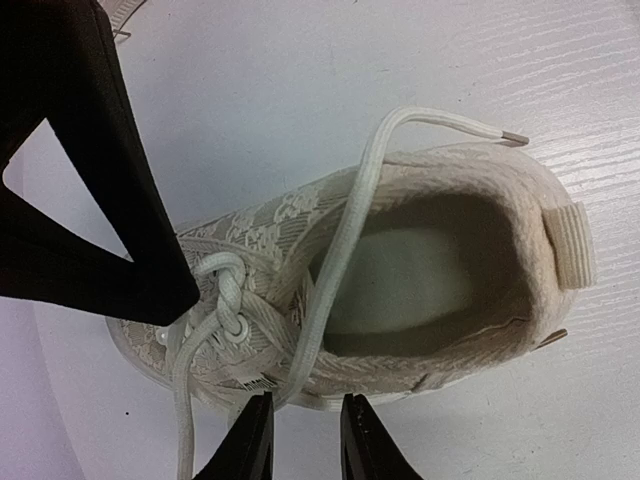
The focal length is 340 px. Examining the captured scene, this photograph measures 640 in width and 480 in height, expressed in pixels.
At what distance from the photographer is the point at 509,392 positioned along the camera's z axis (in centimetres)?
12.4

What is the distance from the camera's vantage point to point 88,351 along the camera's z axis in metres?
0.30

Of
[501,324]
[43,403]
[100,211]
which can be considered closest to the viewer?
[501,324]

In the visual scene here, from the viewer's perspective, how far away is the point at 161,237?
0.225 feet

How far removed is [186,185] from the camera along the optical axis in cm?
21.0

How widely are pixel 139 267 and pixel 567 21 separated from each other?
0.631 feet

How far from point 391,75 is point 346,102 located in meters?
0.03

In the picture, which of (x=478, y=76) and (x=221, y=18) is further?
(x=221, y=18)

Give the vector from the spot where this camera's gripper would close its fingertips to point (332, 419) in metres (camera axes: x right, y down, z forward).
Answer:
(0.011, 0.049, 0.072)

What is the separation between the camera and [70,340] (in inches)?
12.85

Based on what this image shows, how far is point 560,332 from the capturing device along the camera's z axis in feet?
0.38

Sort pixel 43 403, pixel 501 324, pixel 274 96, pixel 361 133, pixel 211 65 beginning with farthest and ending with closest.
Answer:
pixel 43 403
pixel 211 65
pixel 274 96
pixel 361 133
pixel 501 324

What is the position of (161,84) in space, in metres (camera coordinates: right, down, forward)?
(-0.114, -0.113, 0.225)

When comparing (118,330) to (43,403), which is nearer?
(118,330)

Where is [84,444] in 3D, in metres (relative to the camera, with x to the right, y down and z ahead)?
(-0.332, 0.308, 0.355)

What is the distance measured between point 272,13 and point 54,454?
27.75 inches

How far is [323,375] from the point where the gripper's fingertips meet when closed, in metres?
0.01

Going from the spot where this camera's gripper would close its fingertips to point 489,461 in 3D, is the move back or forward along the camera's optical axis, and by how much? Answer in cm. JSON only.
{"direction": "forward", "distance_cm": 3.3}

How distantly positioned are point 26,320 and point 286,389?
0.58m

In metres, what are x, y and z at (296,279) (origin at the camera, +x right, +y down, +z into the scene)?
(-0.004, 0.013, 0.093)

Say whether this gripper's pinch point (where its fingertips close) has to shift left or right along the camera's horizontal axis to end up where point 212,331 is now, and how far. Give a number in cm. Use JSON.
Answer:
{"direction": "left", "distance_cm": 3.2}

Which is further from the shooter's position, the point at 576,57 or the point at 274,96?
the point at 274,96

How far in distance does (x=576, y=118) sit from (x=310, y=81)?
0.13 meters

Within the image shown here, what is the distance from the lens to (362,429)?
7.2 centimetres

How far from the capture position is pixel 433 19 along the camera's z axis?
13.5 centimetres

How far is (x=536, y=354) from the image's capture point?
119 millimetres

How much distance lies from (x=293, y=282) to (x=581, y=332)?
0.409ft
